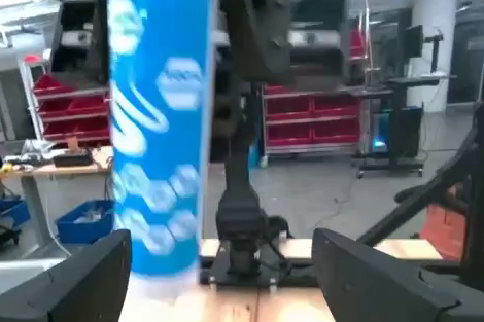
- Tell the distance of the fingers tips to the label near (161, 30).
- It measures 9 centimetres.
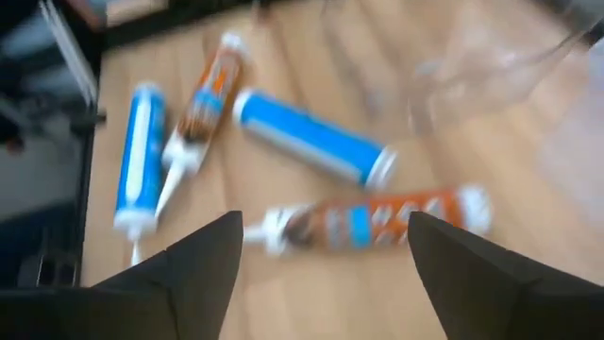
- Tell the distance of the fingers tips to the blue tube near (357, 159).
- It measures 24 centimetres.
